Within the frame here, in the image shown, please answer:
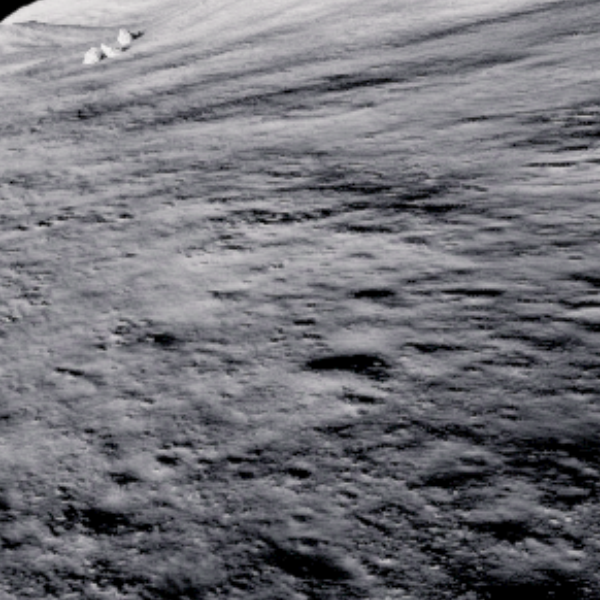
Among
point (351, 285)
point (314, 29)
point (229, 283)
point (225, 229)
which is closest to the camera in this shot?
point (351, 285)

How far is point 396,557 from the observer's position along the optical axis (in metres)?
8.30

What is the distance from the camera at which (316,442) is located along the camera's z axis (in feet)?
35.6

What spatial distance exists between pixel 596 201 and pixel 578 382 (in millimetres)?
8891

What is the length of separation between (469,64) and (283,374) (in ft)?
108

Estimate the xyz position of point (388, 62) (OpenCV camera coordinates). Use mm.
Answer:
(5663, -16301, 47624)

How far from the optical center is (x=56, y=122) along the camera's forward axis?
5471 centimetres

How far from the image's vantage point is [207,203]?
24819 millimetres

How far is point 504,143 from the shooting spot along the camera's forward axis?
25.1 m

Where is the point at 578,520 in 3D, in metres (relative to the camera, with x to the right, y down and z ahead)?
(3.19, 2.62, 8.48)

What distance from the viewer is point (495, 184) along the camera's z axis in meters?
21.3

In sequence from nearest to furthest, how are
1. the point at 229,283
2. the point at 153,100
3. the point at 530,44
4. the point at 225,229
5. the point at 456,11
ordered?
the point at 229,283, the point at 225,229, the point at 530,44, the point at 153,100, the point at 456,11

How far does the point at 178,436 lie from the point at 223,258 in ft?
28.2

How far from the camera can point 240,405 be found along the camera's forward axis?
12213mm

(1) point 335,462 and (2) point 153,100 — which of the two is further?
(2) point 153,100

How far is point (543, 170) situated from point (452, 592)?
16711 millimetres

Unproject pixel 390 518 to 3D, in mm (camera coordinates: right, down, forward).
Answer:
(1116, 2869, 8949)

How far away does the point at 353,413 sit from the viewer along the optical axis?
11496mm

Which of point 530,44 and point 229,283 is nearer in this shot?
point 229,283

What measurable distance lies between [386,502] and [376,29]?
6339cm

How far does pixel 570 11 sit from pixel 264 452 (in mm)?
51738

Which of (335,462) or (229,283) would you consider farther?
(229,283)

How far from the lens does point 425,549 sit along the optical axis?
8356 mm
